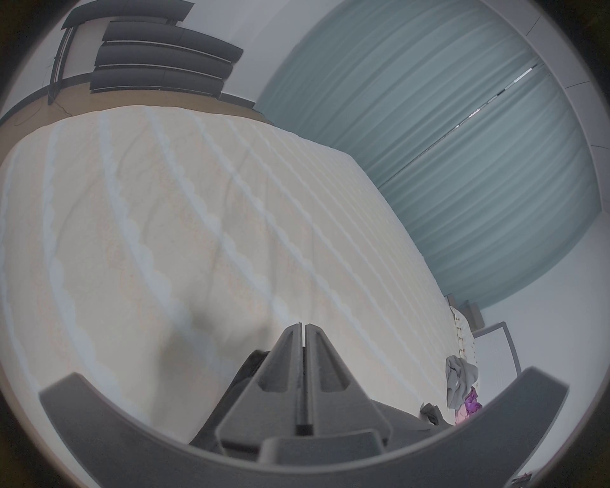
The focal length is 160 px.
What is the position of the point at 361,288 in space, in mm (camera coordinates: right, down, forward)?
(104, 80, 286)

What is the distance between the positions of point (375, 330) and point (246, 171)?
34.4 cm

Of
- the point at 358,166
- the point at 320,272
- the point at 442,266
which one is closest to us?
the point at 320,272

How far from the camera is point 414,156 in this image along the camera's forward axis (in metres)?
1.10

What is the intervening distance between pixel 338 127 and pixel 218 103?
1251 millimetres

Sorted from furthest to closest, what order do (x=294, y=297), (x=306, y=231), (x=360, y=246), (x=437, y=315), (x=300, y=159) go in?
1. (x=437, y=315)
2. (x=300, y=159)
3. (x=360, y=246)
4. (x=306, y=231)
5. (x=294, y=297)

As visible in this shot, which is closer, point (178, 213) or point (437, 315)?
point (178, 213)

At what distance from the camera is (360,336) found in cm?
22.1

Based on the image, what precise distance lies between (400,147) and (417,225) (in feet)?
2.25

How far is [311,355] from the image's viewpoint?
6.5 centimetres

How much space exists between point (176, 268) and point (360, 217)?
18.17 inches

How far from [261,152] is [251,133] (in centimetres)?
7.0

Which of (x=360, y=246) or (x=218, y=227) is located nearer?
(x=218, y=227)

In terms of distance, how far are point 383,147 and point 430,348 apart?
1.44 metres

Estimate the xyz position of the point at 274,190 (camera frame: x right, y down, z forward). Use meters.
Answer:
(-0.049, -0.090, 0.267)

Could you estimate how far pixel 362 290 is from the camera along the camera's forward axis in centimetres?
28.4

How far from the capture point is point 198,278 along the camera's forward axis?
127mm

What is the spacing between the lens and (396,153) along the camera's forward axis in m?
1.16

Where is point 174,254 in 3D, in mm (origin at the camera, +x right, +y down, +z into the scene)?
(-115, 9, 122)

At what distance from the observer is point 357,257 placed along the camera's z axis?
1.088ft

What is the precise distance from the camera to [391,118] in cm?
107.0

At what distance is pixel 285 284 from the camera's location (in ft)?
0.61
